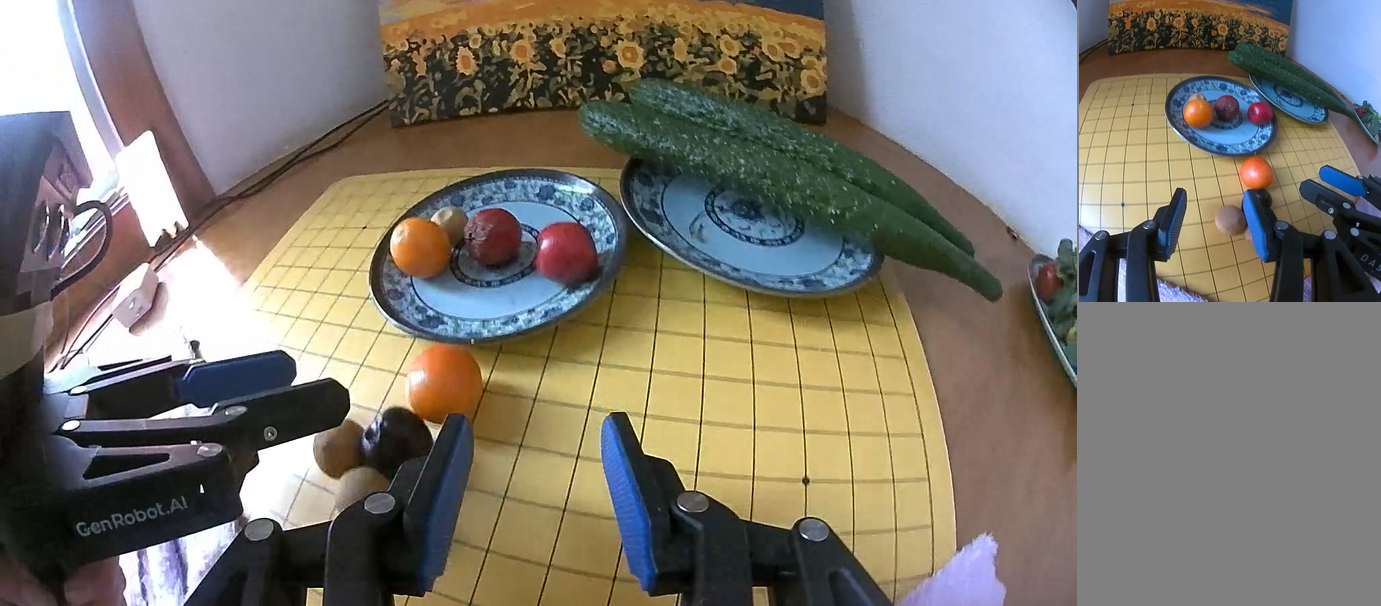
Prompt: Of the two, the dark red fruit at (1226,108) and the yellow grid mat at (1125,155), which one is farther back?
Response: the dark red fruit

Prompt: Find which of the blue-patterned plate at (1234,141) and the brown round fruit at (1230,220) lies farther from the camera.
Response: the blue-patterned plate

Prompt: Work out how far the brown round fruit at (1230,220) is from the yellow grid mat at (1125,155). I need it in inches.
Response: ~4.8 inches

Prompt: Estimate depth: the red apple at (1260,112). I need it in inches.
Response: ~7.8 inches

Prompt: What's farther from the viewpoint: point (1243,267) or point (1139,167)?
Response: point (1139,167)

